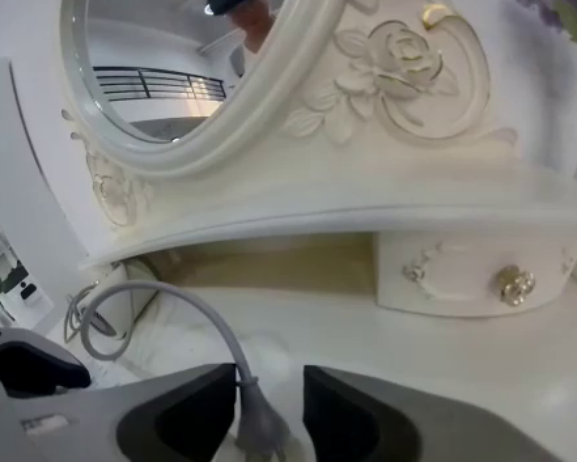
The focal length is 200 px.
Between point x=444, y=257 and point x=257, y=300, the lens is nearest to point x=444, y=257.
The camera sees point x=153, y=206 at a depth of 323 millimetres.
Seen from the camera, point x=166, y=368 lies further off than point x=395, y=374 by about 38 millimetres.
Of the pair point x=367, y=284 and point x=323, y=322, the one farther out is point x=367, y=284.
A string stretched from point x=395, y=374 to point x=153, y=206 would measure 415 millimetres.
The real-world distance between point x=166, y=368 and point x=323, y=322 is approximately 153 millimetres.
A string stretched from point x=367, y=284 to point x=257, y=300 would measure 113 millimetres.
